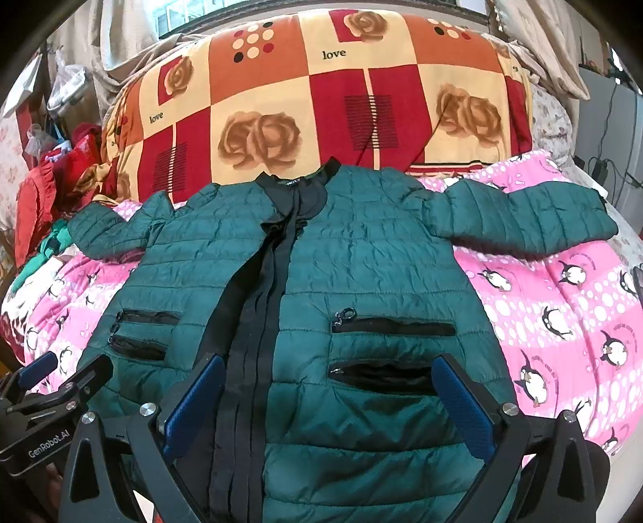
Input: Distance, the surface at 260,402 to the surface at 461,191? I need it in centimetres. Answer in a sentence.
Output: The surface at 260,402 and the surface at 461,191 sit about 38.9 centimetres from each other.
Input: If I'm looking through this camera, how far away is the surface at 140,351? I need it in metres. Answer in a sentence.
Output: The distance from the camera to the surface at 140,351 is 0.203 metres.
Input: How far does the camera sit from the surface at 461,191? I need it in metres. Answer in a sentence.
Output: From the lens, the surface at 461,191 is about 0.328 metres away.
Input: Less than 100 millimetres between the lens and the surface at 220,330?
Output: no
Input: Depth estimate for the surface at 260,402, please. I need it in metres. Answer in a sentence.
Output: Along the camera's viewing axis, the surface at 260,402 is 0.171 metres out.
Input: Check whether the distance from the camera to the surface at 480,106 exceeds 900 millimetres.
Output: no
